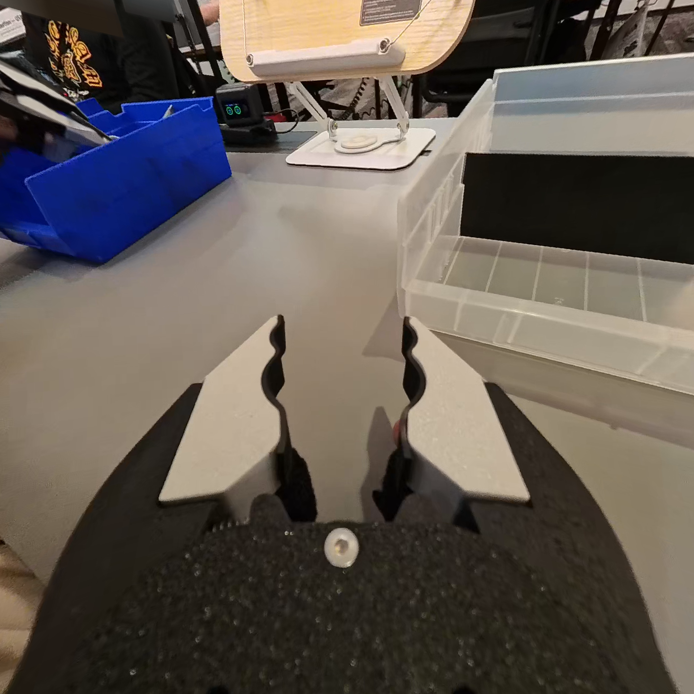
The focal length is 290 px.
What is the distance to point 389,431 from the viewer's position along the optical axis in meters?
0.181

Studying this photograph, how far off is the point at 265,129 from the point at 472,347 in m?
0.635

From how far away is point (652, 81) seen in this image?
256 millimetres

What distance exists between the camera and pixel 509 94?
30.1cm

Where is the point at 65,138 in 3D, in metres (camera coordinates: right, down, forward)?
(-0.361, -0.266, 0.373)

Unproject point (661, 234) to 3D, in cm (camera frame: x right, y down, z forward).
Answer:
(24.0, -8.6, 22.2)

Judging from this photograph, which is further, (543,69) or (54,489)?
(543,69)

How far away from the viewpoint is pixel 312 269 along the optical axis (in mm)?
299

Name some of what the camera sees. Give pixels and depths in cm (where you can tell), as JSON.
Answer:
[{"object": "clear plastic bin", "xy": [526, 311]}, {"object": "grey table", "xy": [262, 281], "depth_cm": 29.8}, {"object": "black block", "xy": [578, 202], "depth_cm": 23.0}, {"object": "blue bin", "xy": [124, 210], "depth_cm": 37.3}]

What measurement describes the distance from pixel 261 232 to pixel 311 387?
24.5 cm

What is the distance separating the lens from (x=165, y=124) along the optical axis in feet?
1.251

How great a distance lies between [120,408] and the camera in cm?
22.1

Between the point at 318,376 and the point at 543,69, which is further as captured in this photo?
the point at 543,69

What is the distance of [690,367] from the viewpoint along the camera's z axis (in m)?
0.139

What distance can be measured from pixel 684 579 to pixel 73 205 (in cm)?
55.4

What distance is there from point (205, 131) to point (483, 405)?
548 mm

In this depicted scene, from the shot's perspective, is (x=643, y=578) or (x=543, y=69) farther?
(x=543, y=69)

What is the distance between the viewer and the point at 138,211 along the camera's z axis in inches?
15.28
